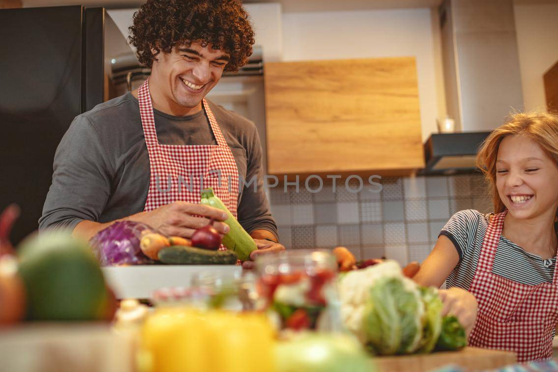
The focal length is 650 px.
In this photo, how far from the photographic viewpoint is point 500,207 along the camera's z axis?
1852 millimetres

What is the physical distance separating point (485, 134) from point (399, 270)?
2.24 m

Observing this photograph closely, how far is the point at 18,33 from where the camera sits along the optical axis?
6.99 feet

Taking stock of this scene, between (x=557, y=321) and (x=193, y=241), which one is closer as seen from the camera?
(x=193, y=241)

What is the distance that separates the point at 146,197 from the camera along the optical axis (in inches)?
60.7

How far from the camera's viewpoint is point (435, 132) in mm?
3498

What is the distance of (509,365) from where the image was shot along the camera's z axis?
764 mm

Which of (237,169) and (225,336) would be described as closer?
(225,336)

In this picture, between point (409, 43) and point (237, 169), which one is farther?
point (409, 43)

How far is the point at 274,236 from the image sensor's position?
5.37 feet

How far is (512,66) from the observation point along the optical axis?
331 cm

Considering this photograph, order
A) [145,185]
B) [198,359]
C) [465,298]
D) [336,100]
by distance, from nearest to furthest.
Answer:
[198,359], [465,298], [145,185], [336,100]

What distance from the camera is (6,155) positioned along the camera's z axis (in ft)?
6.87

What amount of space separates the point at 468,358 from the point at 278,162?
7.85 feet

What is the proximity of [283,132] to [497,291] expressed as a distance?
172cm

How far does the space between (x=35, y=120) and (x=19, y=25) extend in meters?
0.33

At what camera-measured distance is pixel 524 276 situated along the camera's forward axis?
1615 millimetres

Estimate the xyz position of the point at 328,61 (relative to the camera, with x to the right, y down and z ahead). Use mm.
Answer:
(241, -612, 3178)

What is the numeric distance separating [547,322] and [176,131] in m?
1.01

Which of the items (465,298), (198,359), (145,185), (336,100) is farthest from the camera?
(336,100)

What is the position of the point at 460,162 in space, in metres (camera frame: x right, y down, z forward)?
(0.87, -0.11, 3.13)

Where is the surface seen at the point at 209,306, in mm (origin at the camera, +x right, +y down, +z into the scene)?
(-61, 105, 567)

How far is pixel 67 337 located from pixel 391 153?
9.30 feet
